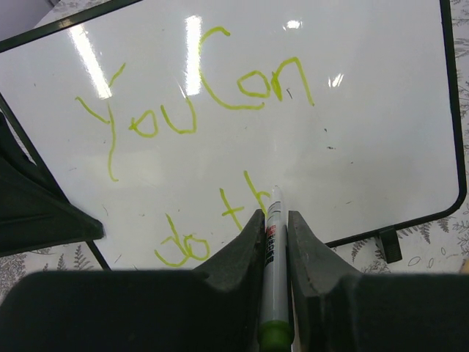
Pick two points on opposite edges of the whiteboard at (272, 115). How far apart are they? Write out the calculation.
Physical size ≈ 29.1 cm
Endpoints: (36, 152), (449, 89)
Apparent size = √((449 − 36)² + (152 − 89)²) = 418 px
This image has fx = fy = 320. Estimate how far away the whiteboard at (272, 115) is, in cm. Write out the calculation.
Distance = focal length × physical size / apparent size = 320 × 29.1 / 418 = 22.3 cm
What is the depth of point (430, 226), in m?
0.279
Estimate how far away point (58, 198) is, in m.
0.236
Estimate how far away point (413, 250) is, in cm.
27.2
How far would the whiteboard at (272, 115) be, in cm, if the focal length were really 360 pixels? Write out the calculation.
Distance = focal length × physical size / apparent size = 360 × 29.1 / 418 = 25.1 cm
